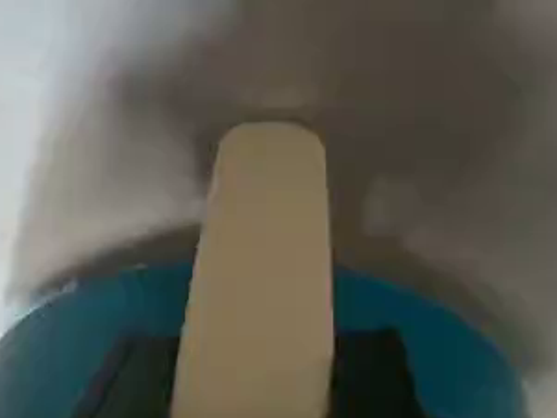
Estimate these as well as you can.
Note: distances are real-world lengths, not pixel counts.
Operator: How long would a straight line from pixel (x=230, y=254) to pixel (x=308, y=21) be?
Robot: Just about 0.076 metres.
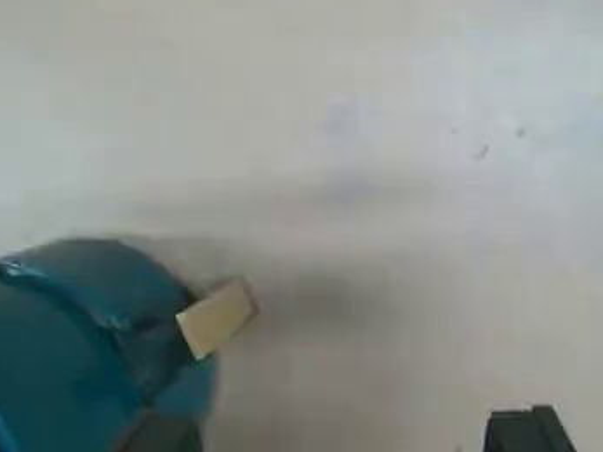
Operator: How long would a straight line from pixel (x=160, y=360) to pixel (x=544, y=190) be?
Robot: Just about 0.334 metres.
